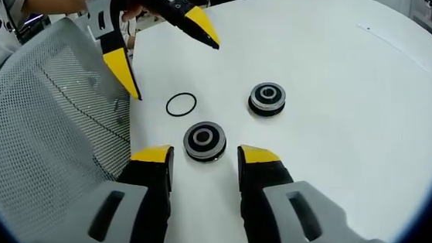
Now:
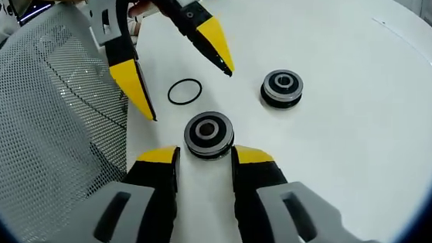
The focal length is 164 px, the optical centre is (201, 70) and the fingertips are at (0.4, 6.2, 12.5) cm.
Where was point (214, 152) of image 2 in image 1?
[209, 155]
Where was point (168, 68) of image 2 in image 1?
[164, 81]
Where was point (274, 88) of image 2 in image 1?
[260, 99]
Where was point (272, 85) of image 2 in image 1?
[258, 97]
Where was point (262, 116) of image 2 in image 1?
[250, 123]
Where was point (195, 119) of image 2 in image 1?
[193, 128]
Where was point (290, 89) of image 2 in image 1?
[274, 99]
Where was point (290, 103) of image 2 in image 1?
[274, 111]
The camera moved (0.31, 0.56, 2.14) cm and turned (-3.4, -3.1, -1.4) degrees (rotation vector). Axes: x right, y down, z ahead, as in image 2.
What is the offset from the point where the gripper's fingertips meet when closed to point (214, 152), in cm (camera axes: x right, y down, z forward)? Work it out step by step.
Match in image 1: (209, 155)
Lens distortion: too large to triangulate
Depth ≈ 11.3 cm
Right of the camera ≈ 1.0 cm
Down from the camera ≈ 6.2 cm
Offset = (right, down, depth) - fingertips = (1.0, 6.2, 11.3) - (0.4, 6.2, 12.5) = (0.6, 0.0, -1.2) cm
Is that point where the fingertips would close? yes
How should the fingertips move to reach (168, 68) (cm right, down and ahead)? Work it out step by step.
Match in image 1: (164, 81)
Lens distortion: small
Without the rotation = (164, 81) rotated by (3.4, 3.1, 1.4) degrees = (173, 70)
Parallax in x = 173 - 168 = 5 px, too small to triangulate
Depth ≈ 24.5 cm
Right of the camera = (x - centre x) × depth / focal length = (168 - 201) × 24.5 / 164 = -4.9 cm
Down from the camera = (y - centre y) × depth / focal length = (68 - 70) × 24.5 / 164 = -0.3 cm
Offset = (right, down, depth) - fingertips = (-4.9, -0.3, 24.5) - (0.4, 6.2, 12.5) = (-5.3, -6.5, 12.0) cm
Is that point where the fingertips would close? no
